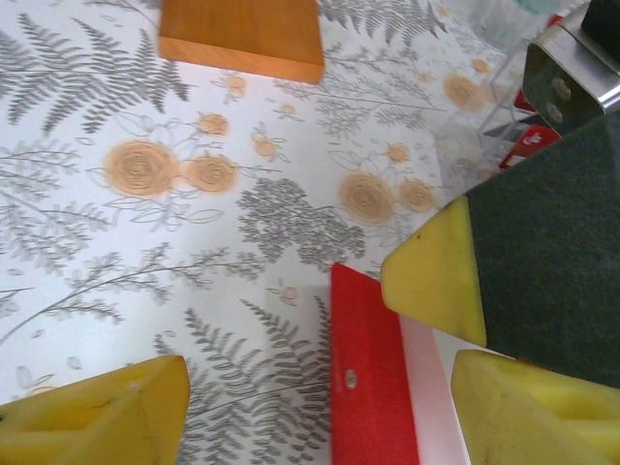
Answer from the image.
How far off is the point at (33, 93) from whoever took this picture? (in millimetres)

226

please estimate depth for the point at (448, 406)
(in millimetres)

191

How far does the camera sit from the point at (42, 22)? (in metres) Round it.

0.25

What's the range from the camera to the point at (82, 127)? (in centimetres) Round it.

23

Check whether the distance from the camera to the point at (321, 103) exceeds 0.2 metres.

Yes

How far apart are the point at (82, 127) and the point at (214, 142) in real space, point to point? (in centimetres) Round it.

8

